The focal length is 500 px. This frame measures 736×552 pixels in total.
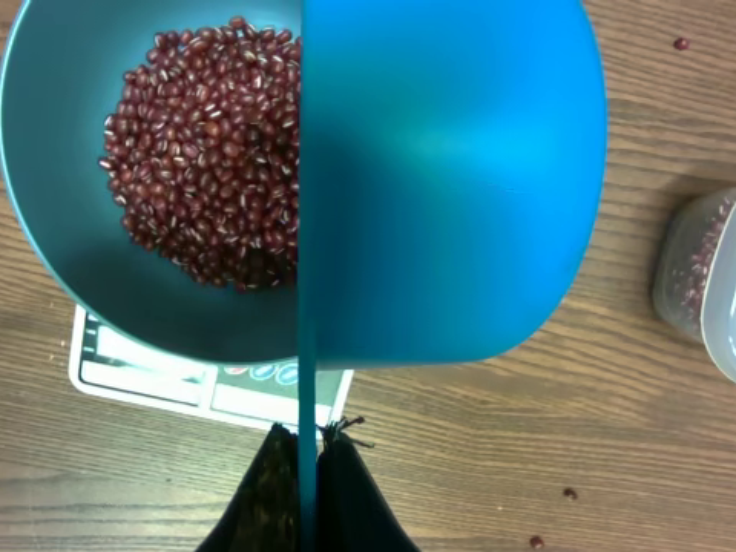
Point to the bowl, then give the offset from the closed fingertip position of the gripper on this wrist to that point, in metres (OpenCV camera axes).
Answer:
(48,200), offset (-0.111, -0.063, 0.081)

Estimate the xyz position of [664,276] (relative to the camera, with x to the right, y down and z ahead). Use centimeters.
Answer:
(17.2, 0.0, 30.6)

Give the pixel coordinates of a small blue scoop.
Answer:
(448, 186)

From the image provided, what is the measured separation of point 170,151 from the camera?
21.1 cm

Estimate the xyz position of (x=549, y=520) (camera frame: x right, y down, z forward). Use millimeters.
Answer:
(117, 158, 333)

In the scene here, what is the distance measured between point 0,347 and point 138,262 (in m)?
0.130

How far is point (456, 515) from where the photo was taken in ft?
1.057

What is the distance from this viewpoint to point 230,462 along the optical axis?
0.293m

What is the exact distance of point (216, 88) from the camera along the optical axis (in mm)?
211

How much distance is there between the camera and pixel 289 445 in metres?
0.082

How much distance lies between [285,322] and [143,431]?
0.460 feet

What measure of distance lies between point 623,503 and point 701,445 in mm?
63

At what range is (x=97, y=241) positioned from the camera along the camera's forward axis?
7.62 inches

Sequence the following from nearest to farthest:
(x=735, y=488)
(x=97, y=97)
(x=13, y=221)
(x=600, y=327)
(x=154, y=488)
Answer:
(x=97, y=97)
(x=13, y=221)
(x=154, y=488)
(x=600, y=327)
(x=735, y=488)

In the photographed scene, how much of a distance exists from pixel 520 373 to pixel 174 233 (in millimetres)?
219

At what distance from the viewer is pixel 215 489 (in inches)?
11.57

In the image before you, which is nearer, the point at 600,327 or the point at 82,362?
the point at 82,362

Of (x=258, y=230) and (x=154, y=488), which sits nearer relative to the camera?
(x=258, y=230)

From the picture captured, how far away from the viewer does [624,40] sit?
292 mm
